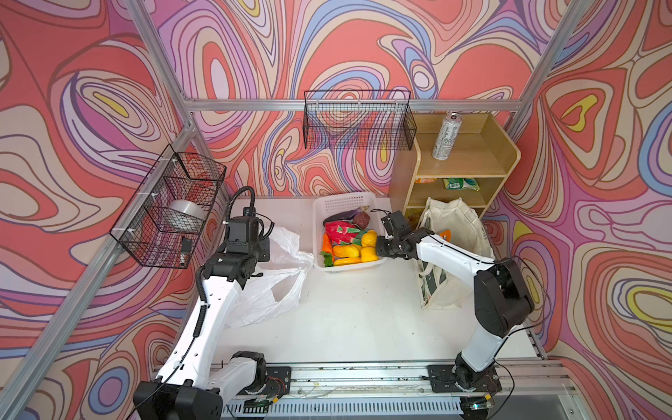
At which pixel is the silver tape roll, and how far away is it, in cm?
(189, 207), 74.9 cm
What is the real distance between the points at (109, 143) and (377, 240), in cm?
76.6
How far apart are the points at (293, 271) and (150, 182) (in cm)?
48.8
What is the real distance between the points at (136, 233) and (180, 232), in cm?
10.9
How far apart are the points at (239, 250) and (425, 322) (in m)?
0.665
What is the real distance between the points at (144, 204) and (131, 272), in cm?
18.8
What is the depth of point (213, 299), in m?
0.468
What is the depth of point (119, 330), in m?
0.654
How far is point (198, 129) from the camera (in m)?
0.988
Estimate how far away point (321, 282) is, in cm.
93.5
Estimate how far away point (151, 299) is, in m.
0.768
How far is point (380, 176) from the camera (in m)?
1.209
